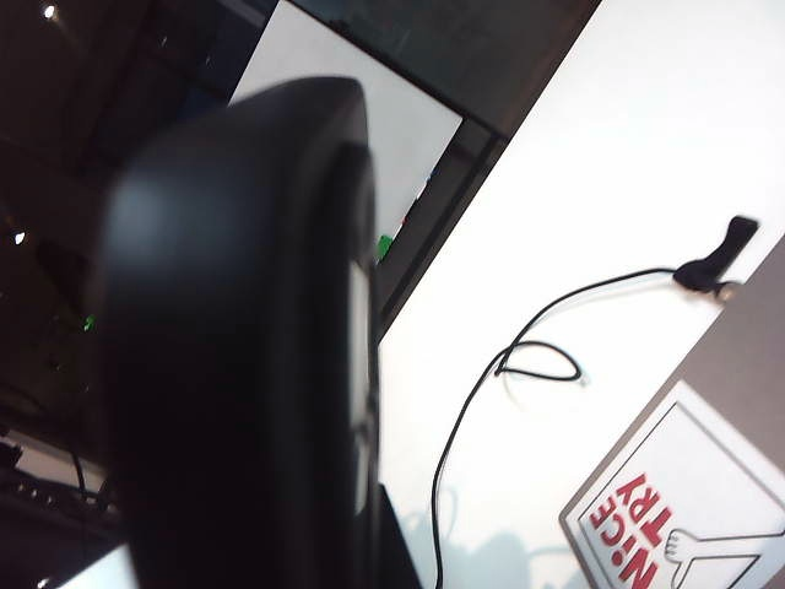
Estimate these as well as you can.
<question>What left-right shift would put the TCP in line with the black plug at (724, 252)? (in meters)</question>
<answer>0.178 m to the right, roughly.</answer>
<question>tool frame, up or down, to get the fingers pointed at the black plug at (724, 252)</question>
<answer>Shift down.</answer>
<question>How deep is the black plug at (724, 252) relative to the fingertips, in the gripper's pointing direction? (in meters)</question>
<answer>Roughly 0.208 m.</answer>
